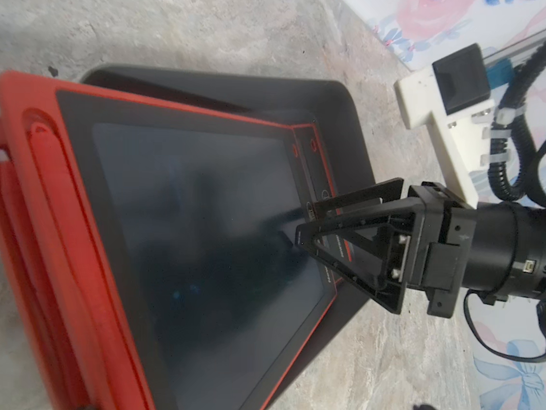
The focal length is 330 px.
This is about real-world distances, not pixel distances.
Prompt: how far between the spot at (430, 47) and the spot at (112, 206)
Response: Roughly 27.0 in

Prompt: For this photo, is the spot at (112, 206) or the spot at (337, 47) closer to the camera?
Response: The spot at (112, 206)

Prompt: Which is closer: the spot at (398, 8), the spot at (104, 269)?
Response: The spot at (104, 269)

